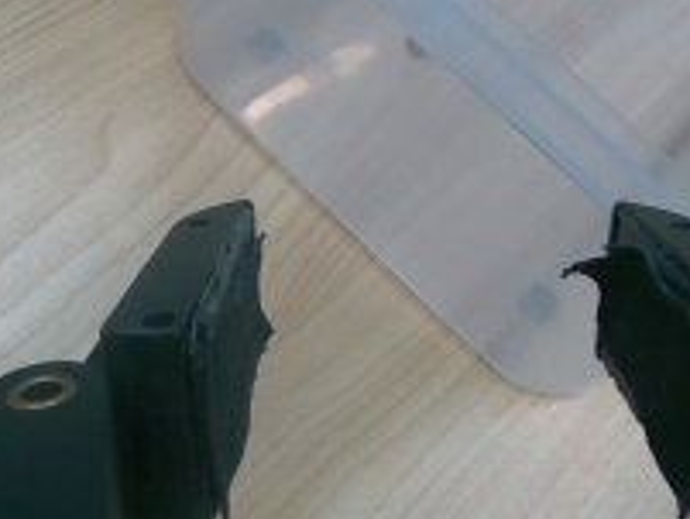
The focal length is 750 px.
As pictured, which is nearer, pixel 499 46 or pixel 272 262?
pixel 499 46

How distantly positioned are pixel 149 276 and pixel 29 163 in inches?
5.71

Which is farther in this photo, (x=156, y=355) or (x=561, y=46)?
(x=561, y=46)

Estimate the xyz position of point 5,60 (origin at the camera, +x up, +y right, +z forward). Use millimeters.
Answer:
(59, -101, 227)

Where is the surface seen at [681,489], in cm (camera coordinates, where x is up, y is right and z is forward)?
(-2.7, 4.0, 8.6)

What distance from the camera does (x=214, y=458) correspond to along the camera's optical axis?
82mm

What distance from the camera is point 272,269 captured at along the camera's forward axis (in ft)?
0.710

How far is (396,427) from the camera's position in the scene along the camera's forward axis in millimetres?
205

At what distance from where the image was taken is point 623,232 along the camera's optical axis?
105mm

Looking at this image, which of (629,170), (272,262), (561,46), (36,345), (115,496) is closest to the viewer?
(115,496)

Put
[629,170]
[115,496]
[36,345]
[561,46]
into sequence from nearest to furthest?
[115,496]
[629,170]
[36,345]
[561,46]

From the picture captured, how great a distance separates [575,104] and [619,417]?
0.414ft

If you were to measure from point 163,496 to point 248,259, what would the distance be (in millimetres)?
33

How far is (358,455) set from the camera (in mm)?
200

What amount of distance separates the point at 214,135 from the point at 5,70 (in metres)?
0.064

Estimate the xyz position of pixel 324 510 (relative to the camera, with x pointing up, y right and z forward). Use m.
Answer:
(-0.065, -0.005, 0.193)

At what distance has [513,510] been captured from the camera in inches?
7.94

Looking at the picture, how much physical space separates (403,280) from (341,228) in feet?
0.080

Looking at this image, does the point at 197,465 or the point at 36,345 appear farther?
the point at 36,345

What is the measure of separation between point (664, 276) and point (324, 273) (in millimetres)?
136

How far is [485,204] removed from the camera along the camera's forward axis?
0.183 meters

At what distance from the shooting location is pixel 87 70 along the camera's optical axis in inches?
9.09

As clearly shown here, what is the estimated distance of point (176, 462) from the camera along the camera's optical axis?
0.081 m
